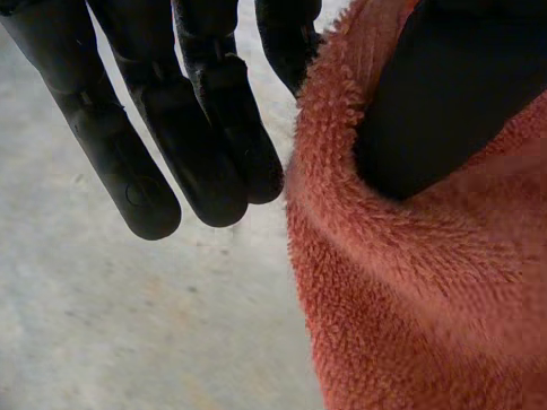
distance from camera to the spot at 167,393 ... 52 cm.
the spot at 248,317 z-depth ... 55 cm.
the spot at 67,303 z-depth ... 63 cm.
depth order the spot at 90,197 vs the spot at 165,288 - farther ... The spot at 90,197.
